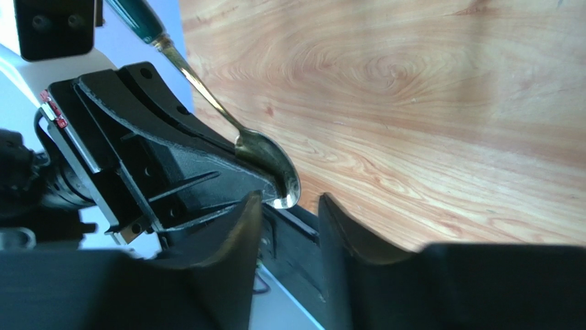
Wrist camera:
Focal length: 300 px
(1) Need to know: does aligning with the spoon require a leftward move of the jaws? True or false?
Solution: True
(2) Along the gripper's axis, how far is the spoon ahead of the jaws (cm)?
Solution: Still 2.5 centimetres.
